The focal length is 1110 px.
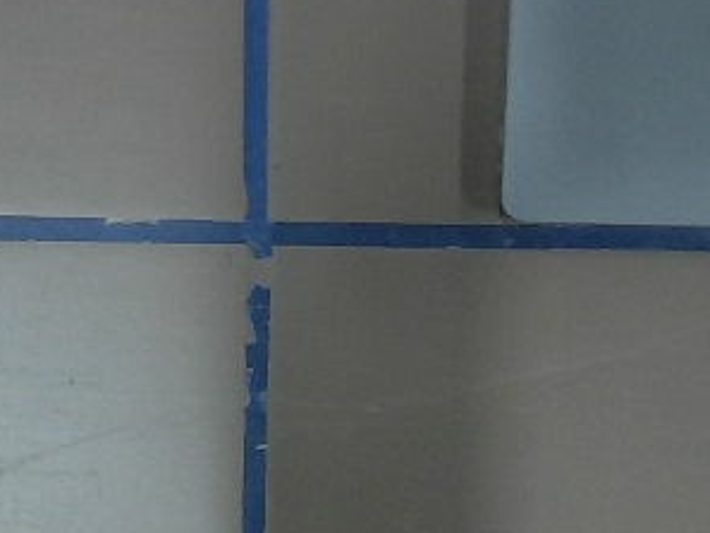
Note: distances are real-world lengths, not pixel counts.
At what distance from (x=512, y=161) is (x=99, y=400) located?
19.6 cm

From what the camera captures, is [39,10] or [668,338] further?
[668,338]

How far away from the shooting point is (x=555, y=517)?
48.8 cm

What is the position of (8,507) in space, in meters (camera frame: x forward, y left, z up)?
(0.457, 0.148, -0.104)

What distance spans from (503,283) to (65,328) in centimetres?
18.4

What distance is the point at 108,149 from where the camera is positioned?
1.482ft

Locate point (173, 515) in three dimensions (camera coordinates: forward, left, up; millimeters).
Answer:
(466, 78, -107)

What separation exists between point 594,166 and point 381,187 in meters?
0.09

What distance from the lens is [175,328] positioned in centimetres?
46.1

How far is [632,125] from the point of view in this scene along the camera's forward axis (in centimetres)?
46.9

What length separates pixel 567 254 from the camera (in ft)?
1.57

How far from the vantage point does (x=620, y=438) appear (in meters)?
0.49

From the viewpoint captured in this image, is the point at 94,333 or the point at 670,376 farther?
the point at 670,376

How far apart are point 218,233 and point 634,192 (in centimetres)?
16.9

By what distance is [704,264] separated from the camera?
0.49 meters

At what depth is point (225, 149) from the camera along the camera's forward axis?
45.8 centimetres

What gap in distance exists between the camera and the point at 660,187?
0.47 m

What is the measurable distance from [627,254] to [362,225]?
0.364ft

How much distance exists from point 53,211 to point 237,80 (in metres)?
0.09

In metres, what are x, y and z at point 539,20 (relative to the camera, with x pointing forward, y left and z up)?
(0.460, -0.071, 0.096)
